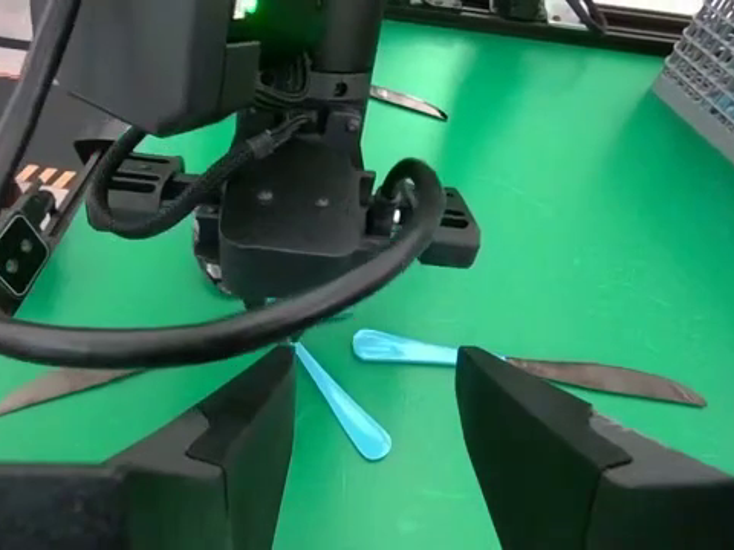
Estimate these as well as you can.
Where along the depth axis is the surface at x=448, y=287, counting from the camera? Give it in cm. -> The camera is 36 cm from the surface at x=448, y=287.
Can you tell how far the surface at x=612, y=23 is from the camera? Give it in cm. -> Close to 60 cm.
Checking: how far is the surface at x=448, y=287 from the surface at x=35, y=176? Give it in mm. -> Somewhere around 1606 mm.
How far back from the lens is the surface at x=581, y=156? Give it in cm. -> It's 47 cm away.
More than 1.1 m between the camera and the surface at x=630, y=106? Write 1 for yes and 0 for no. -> 0
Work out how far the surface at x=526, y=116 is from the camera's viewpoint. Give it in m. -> Depth: 0.50 m.
